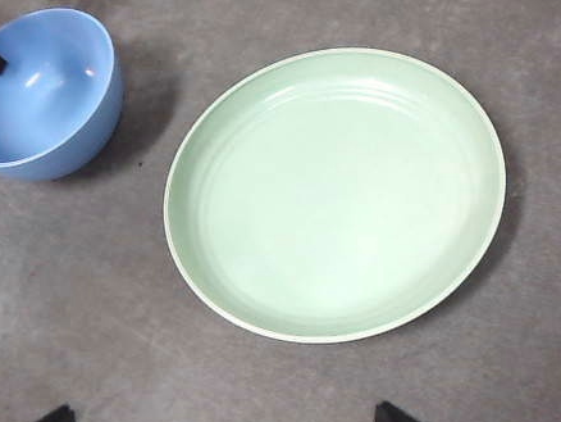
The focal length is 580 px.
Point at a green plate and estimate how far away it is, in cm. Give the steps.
Location: (336, 190)
Endpoints: (164, 195), (505, 195)
Size in pixels = 505 - 164 = 341 px
Physical size: about 19.8 cm
Distance from the camera = focal length * physical size / size in pixels = 580 * 19.8 / 341 = 33.7 cm
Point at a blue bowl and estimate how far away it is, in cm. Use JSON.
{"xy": [36, 94], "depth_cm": 45.5}
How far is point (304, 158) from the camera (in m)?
0.380
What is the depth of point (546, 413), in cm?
28.9
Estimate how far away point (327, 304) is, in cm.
33.6
